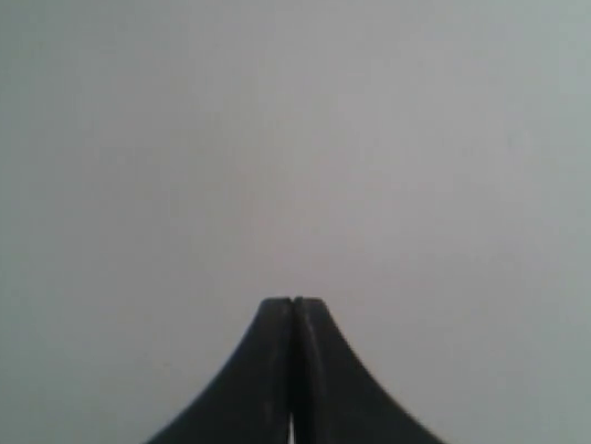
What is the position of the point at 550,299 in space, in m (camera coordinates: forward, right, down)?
(0.642, 0.295, 0.089)

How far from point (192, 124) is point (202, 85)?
4.9 centimetres

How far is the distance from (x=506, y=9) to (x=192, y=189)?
43.8 cm

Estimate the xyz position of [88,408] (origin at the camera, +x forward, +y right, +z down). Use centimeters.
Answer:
(63.1, -23.4, 21.0)

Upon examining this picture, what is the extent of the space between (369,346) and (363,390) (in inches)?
22.34

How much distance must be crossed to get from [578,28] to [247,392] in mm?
720

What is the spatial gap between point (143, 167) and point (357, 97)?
10.67 inches

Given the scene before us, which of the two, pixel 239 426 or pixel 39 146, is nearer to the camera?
pixel 239 426

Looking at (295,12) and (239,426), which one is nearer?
(239,426)

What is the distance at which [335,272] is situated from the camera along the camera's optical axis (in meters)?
0.643

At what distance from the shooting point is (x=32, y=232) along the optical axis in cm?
64.1

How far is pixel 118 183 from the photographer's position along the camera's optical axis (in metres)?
0.646

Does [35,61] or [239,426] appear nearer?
[239,426]

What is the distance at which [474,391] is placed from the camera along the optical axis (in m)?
0.634

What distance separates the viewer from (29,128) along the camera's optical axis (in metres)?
0.644

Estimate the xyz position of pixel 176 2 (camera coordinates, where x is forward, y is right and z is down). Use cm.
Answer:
(64.7, -14.4, -26.5)

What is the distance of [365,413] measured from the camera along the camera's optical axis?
79mm

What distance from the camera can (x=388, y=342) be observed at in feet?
2.092

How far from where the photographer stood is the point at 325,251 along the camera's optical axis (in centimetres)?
64.4

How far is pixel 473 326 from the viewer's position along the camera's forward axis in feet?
2.100

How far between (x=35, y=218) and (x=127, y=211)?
0.348 feet
